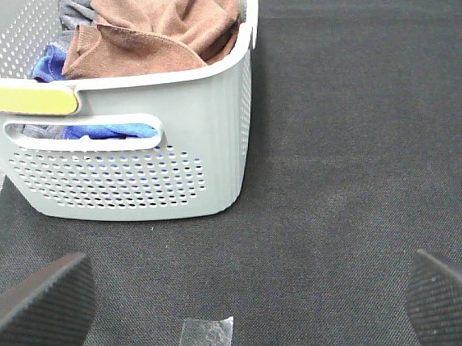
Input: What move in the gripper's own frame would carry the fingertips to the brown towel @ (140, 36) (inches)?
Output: 4.5 inches to the left / 2.3 inches up / 14.3 inches forward
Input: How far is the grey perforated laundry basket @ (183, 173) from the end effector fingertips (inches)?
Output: 9.7 inches
